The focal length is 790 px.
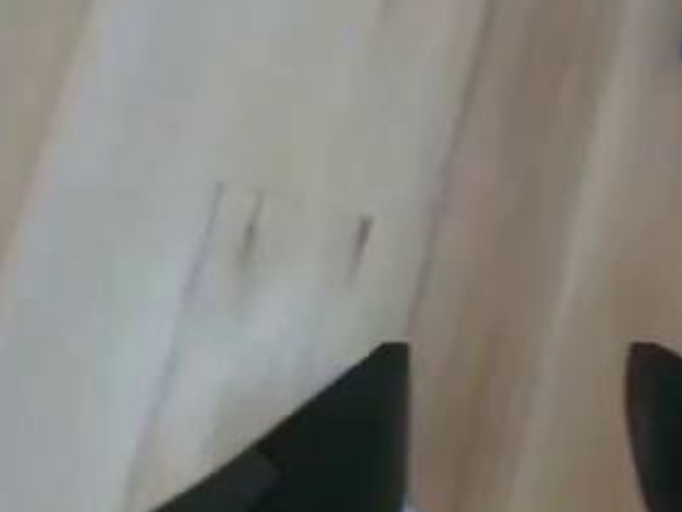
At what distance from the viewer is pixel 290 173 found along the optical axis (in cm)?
19.6

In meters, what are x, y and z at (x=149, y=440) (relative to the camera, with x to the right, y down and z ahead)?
(-0.044, 0.043, 0.191)

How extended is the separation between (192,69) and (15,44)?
0.044m

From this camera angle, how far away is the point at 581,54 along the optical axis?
194mm

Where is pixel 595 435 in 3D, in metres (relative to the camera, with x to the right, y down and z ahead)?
(0.061, 0.043, 0.182)

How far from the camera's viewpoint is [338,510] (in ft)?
0.214

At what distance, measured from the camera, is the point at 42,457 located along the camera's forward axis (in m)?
0.192

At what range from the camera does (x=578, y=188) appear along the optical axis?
189mm

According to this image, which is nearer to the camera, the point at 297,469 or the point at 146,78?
the point at 297,469

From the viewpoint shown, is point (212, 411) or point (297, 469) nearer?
point (297, 469)

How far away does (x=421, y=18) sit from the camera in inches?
7.82

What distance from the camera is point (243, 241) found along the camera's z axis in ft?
0.640

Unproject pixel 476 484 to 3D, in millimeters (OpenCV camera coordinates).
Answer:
(32, 53, 183)

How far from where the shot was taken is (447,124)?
0.638ft

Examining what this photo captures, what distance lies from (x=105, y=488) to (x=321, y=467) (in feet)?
0.443

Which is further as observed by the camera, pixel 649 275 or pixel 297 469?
pixel 649 275

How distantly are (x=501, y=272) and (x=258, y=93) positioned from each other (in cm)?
7.5

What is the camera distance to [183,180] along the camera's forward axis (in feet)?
0.650

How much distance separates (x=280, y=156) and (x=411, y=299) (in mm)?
48

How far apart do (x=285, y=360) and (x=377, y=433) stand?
4.45 inches

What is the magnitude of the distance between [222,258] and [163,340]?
24 mm
